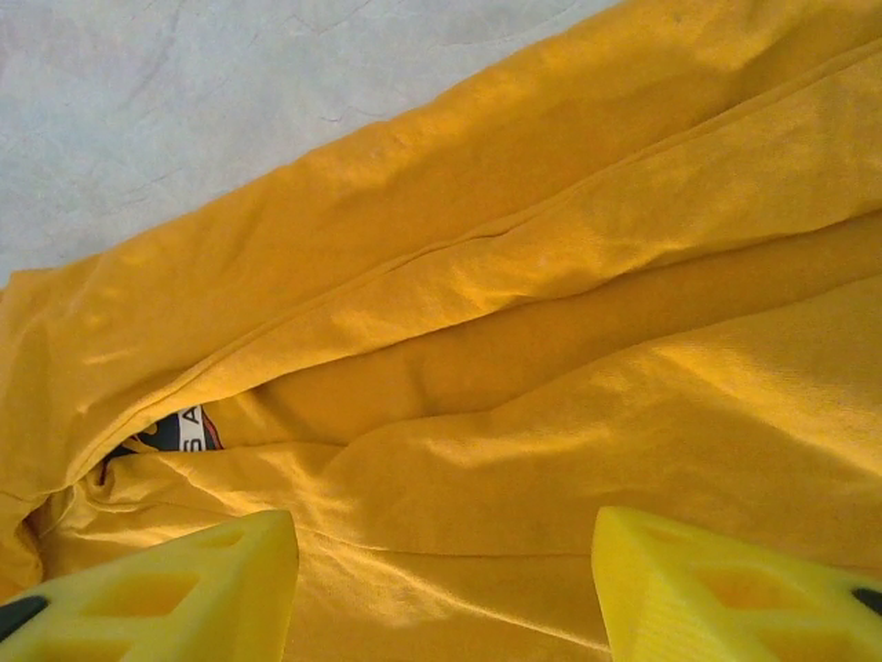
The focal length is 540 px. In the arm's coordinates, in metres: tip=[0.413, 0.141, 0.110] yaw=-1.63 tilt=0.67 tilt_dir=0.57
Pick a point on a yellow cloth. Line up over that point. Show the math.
Yellow cloth: pixel (568, 290)
Going straight down, the gripper lands at: (562, 455)
Error right in the picture ≈ 0.004 m
Error up in the picture ≈ 0.053 m
Picture right, in the arm's axes = (cos(yaw), sin(yaw)) = (cos(-1.63), sin(-1.63)) = (-0.059, -0.998)
Picture up, in the arm's axes = (-sin(yaw), cos(yaw)) = (0.998, -0.059)
Move = error right × picture right + error up × picture up = 0.004 × (-0.059, -0.998) + 0.053 × (0.998, -0.059) = (0.053, -0.007) m
Goal = tip + move = (0.413, 0.141) + (0.053, -0.007) = (0.466, 0.134) m
Length of the move = √(0.053² + (-0.007)²) = 0.053 m
Lined up to begin with (within 0.02 m)? 0.053 ≥ 0.02, so no
